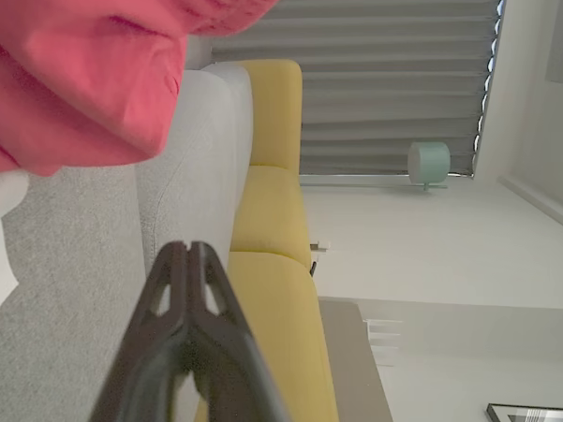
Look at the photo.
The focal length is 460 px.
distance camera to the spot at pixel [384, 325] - 212.9 cm
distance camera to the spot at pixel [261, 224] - 206.0 cm
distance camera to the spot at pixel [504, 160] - 397.1 cm
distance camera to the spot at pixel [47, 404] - 19.6 cm
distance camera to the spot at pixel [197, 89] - 127.3 cm
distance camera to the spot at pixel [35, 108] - 10.7 cm
